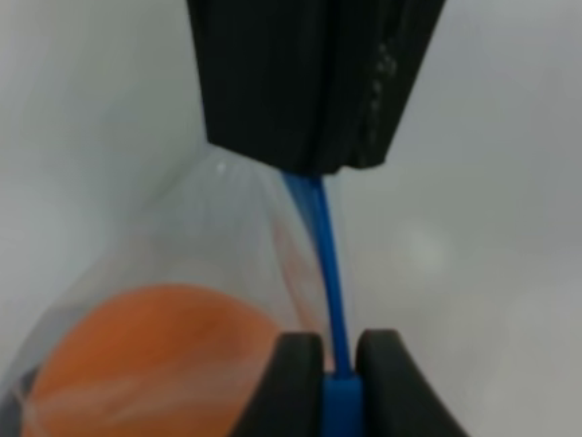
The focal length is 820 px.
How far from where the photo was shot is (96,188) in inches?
14.32

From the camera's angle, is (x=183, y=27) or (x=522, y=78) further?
(x=183, y=27)

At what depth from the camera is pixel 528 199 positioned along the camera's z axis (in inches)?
9.61

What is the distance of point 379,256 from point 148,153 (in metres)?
0.129

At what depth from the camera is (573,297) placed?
229mm

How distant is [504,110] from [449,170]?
25 millimetres

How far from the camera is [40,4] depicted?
43.3cm

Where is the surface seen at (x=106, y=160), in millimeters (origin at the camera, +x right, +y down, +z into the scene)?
(-82, -26, 365)

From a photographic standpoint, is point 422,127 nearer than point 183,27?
Yes

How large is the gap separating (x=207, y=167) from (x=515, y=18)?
0.132 meters

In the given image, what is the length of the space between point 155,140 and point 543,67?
0.168 m

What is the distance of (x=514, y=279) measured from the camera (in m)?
0.240

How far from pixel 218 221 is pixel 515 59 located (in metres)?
0.126

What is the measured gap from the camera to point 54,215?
37.5 centimetres

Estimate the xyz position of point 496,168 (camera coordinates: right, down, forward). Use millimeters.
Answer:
(64, -15, 253)

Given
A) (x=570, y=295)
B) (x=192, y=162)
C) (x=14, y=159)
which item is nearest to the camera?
(x=570, y=295)

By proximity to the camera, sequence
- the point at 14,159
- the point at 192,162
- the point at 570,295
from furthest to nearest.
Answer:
the point at 14,159 > the point at 192,162 > the point at 570,295

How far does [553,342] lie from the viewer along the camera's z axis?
0.228m

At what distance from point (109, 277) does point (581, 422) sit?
0.198 metres

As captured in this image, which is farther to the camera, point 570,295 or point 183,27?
point 183,27

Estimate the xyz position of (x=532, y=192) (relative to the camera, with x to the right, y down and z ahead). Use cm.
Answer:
(7.3, -0.8, 24.4)

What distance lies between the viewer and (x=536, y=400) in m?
0.226

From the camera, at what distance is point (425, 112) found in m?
0.274
